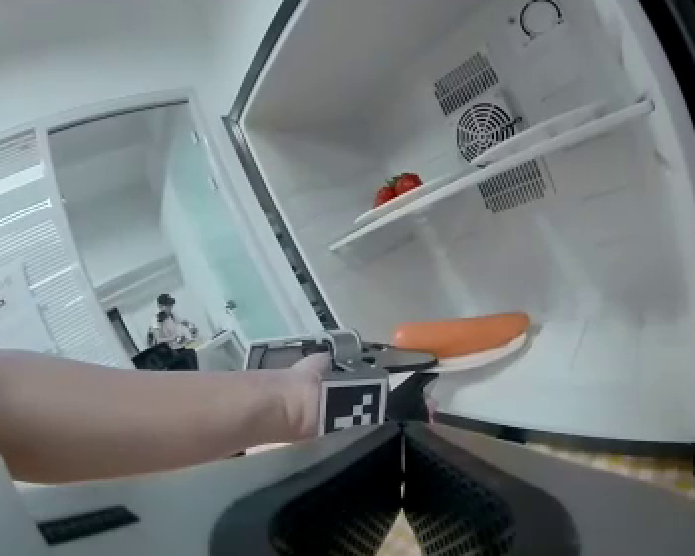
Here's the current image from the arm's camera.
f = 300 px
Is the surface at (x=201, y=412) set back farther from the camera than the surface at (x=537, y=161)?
Nope.
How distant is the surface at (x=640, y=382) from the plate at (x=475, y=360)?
0.172 m.
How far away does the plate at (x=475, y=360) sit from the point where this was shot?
0.309 m.
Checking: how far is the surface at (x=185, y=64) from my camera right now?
1.608 m.
